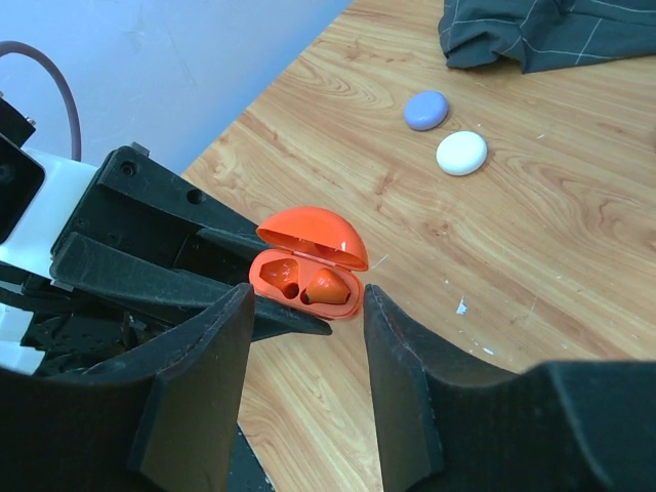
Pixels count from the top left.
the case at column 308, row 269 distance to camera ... 161 mm
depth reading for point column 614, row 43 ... 384 mm
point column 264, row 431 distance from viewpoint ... 371 mm
